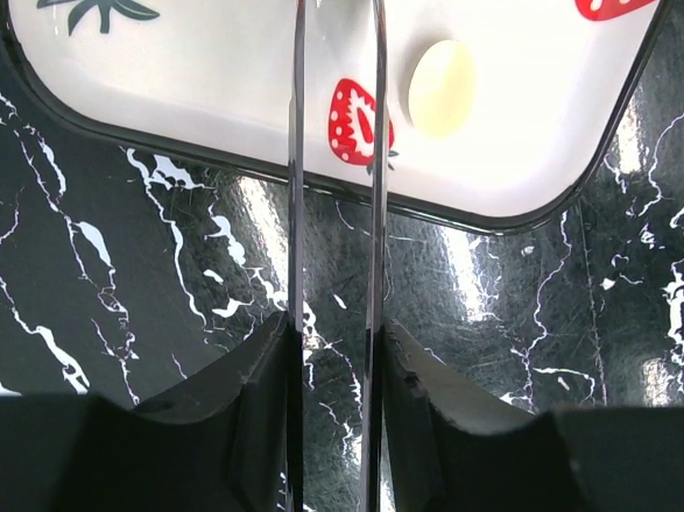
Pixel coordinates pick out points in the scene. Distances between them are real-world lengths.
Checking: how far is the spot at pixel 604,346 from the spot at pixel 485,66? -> 6.6 in
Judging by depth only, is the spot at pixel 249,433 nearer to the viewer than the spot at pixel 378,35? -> yes
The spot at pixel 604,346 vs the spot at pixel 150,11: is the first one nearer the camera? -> no
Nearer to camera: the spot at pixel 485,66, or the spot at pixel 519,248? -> the spot at pixel 485,66
